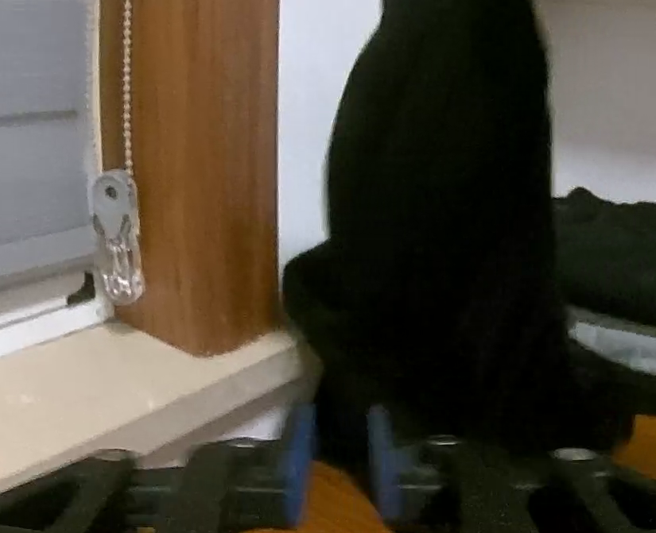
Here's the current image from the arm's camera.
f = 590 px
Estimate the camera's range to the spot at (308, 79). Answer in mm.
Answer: I'd estimate 431 millimetres.
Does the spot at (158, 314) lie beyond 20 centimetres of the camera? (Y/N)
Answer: Y
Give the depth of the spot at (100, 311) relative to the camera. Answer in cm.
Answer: Somewhere near 43.9 centimetres.
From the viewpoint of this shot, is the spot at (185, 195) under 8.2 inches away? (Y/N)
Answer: N
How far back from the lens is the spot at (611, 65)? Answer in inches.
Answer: I'd say 30.4 inches.
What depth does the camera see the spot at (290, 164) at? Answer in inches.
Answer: Its depth is about 17.0 inches.
